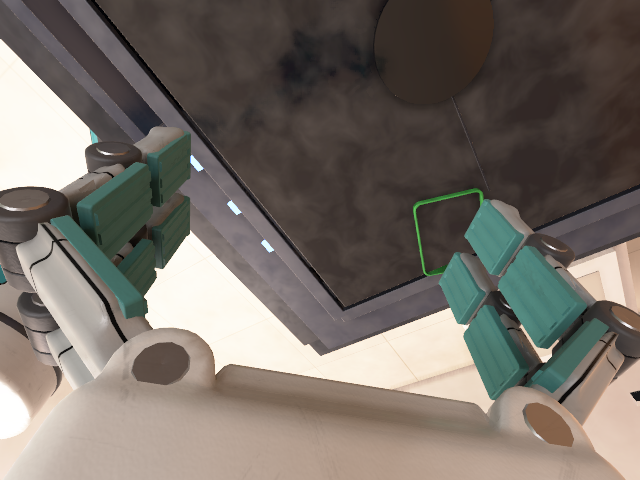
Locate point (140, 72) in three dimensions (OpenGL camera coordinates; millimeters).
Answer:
(-200, 187, -379)

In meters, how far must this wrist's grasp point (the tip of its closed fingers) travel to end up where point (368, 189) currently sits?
0.311

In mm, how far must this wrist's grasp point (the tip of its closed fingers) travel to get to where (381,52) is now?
274

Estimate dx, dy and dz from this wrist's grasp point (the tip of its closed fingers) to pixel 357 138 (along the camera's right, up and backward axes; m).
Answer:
(0.041, 0.113, -0.263)

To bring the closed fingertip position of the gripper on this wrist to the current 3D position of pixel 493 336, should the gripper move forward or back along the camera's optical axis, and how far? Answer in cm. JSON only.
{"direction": "back", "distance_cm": 2.9}

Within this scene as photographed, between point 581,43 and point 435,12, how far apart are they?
0.160m

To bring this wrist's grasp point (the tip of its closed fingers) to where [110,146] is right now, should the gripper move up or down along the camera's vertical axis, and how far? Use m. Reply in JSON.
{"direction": "up", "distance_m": 0.018}

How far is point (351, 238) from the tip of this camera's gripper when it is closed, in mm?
348

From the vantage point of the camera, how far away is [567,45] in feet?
1.147

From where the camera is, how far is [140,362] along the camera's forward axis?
49 mm

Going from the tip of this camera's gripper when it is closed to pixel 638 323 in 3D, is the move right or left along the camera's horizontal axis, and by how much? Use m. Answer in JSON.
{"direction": "right", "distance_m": 0.076}

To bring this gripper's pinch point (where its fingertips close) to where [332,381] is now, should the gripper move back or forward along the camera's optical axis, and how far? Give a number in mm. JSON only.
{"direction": "back", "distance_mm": 91}

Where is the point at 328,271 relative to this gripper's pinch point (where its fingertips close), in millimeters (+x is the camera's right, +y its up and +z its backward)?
(9, -60, -381)

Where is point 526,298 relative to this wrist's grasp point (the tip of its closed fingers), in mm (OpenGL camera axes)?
(61, -29, 40)

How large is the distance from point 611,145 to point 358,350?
179.4cm

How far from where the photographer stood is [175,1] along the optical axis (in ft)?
1.115

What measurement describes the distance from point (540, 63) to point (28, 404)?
0.825 m

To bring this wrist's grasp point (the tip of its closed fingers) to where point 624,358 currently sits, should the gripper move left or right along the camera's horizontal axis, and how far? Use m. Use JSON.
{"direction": "right", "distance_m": 0.072}

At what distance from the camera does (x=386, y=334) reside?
76.10 inches

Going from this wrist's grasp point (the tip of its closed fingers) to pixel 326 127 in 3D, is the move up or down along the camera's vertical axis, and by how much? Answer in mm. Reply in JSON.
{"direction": "up", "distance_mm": 124}
